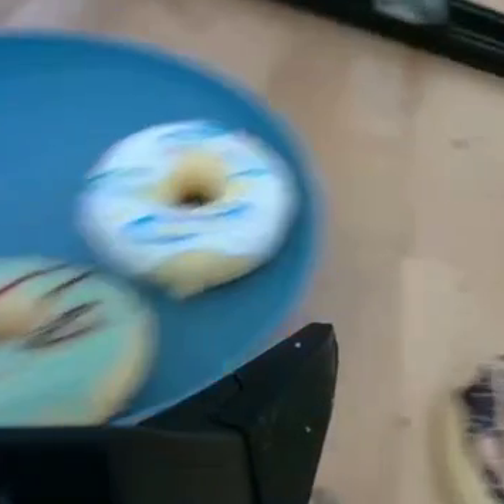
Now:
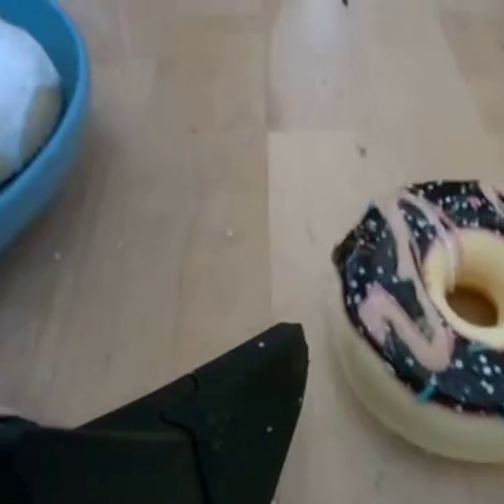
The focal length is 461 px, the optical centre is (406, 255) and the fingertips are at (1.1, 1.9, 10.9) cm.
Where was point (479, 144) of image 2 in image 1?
out of view
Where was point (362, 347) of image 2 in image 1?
[469, 470]
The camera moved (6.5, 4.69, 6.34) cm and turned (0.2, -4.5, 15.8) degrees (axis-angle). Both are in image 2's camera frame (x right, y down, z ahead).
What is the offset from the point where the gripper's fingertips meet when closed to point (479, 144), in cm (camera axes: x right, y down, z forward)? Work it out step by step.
In image 1: out of view, so can't triangulate
Estimated depth ≈ 17.8 cm
Right of the camera = (x - centre x) · depth / focal length = (479 - 406) · 17.8 / 461 = 2.8 cm
Down from the camera = (y - centre y) · depth / focal length = (144 - 255) · 17.8 / 461 = -4.3 cm
Offset = (right, down, depth) - fingertips = (2.8, -4.3, 17.8) - (1.1, 1.9, 10.9) = (1.7, -6.2, 6.9) cm
Between the fingers? no
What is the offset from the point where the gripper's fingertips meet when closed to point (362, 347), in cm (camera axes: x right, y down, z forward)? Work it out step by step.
In image 1: (469, 470)
Lens distortion: small
Without the rotation = (469, 470) rotated by (-0.2, 4.5, -15.8) degrees = (564, 445)
Disparity in x = 564 - 362 = 202 px
Pixels from centre = 564 - 406 = 158 px
Depth = (focal length · move right - pixels from centre · move ahead) / disparity = (461 · 6.5 - 158 · 6.34) / 202 = (2996.5 - 1001.72) / 202 = 1994.78 / 202 = 9.9 cm
Right of the camera = (x - centre x) · depth / focal length = (362 - 406) · 9.9 / 461 = -0.9 cm
Down from the camera = (y - centre y) · depth / focal length = (347 - 255) · 9.9 / 461 = 2.0 cm
Offset = (right, down, depth) - fingertips = (-0.9, 2.0, 9.9) - (1.1, 1.9, 10.9) = (-2.0, 0.1, -1.0) cm
Between the fingers? maybe
